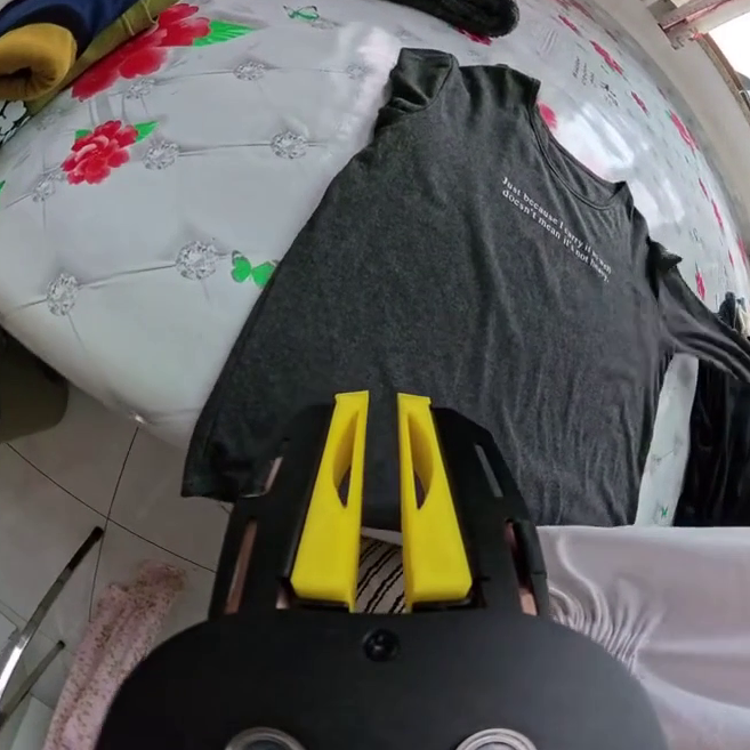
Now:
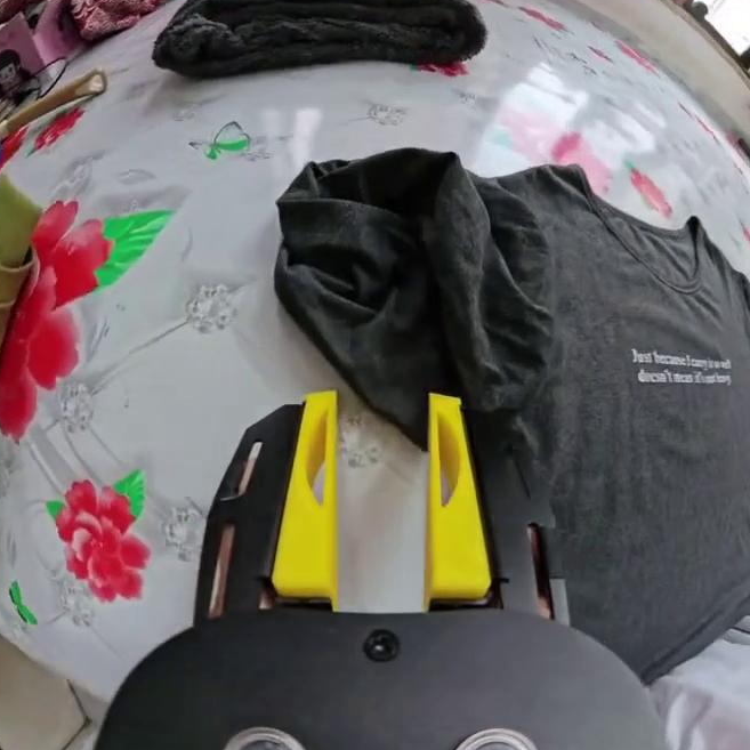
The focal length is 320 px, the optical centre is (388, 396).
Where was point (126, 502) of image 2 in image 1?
[135, 134]
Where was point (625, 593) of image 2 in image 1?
[442, 368]
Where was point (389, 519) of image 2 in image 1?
[281, 187]
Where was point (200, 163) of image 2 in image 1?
[282, 17]
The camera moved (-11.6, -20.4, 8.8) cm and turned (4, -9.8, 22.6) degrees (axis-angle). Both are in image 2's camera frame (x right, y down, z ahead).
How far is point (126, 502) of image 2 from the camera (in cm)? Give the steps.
Match in image 1: (135, 134)
Lens distortion: too large to triangulate
Depth ≈ 16.2 cm
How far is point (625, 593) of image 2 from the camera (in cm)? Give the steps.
Match in image 1: (442, 368)
Lens distortion: too large to triangulate
Depth ≈ 20.1 cm
